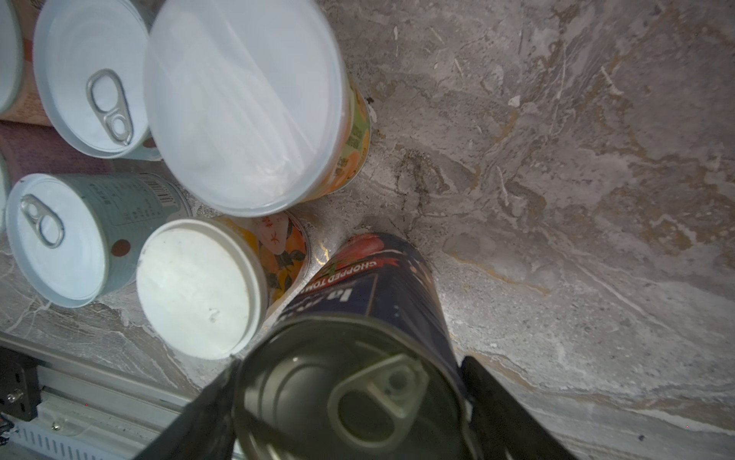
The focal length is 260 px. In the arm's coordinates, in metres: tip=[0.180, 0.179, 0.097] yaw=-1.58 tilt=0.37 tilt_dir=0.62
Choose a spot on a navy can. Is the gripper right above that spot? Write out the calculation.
Navy can: pixel (350, 379)
Where the gripper would land: (346, 372)
Error right in the image ≈ 0.006 m
Error up in the image ≈ 0.013 m, after correcting for the viewing angle (in raw pixels, the point is below the landing spot)
Image right, in the arm's axes = (cos(yaw), sin(yaw)) = (cos(-1.58), sin(-1.58)) = (-0.009, -1.000)
Image up, in the arm's axes = (-sin(yaw), cos(yaw)) = (1.000, -0.009)
Move = error right × image right + error up × image up = 0.006 × (-0.009, -1.000) + 0.013 × (1.000, -0.009) = (0.013, -0.006) m
Goal = tip + move = (0.180, 0.179) + (0.013, -0.006) = (0.193, 0.173) m
Length of the move = √(0.013² + (-0.006)²) = 0.014 m
Lined up (within 0.02 m)? 0.014 < 0.02, so yes
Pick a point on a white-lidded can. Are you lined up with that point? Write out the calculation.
White-lidded can: pixel (82, 221)
Where the gripper would land: (346, 372)
Error right in the image ≈ -0.156 m
Error up in the image ≈ 0.044 m
Image right, in the arm's axes = (cos(yaw), sin(yaw)) = (cos(-1.58), sin(-1.58)) = (-0.009, -1.000)
Image up, in the arm's axes = (-sin(yaw), cos(yaw)) = (1.000, -0.009)
Move = error right × image right + error up × image up = -0.156 × (-0.009, -1.000) + 0.044 × (1.000, -0.009) = (0.045, 0.156) m
Goal = tip + move = (0.180, 0.179) + (0.045, 0.156) = (0.225, 0.335) m
Length of the move = √(0.045² + 0.156²) = 0.162 m
Lined up (within 0.02 m)? 0.162 ≥ 0.02, so no
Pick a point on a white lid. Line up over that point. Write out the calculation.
White lid: pixel (246, 77)
Where the gripper would land: (346, 372)
Error right in the image ≈ -0.033 m
Error up in the image ≈ 0.096 m
Image right, in the arm's axes = (cos(yaw), sin(yaw)) = (cos(-1.58), sin(-1.58)) = (-0.009, -1.000)
Image up, in the arm's axes = (-sin(yaw), cos(yaw)) = (1.000, -0.009)
Move = error right × image right + error up × image up = -0.033 × (-0.009, -1.000) + 0.096 × (1.000, -0.009) = (0.096, 0.032) m
Goal = tip + move = (0.180, 0.179) + (0.096, 0.032) = (0.276, 0.211) m
Length of the move = √(0.096² + 0.032²) = 0.101 m
Already lined up (within 0.02 m)? 0.101 ≥ 0.02, so no
